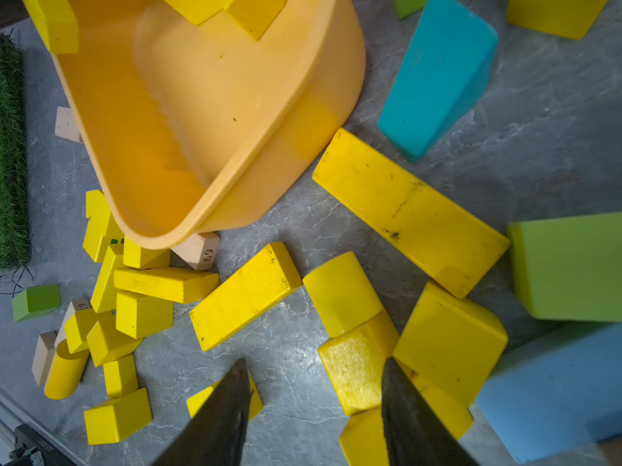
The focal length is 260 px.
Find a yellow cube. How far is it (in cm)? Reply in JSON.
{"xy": [357, 371], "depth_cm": 11.5}
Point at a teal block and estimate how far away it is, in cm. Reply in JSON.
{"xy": [438, 72], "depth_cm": 10.1}
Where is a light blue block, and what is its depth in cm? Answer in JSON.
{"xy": [583, 384], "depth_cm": 9.1}
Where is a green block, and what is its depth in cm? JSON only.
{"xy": [587, 266], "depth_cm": 8.0}
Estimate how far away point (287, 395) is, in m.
0.168
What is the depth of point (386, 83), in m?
0.139
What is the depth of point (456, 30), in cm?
9.0
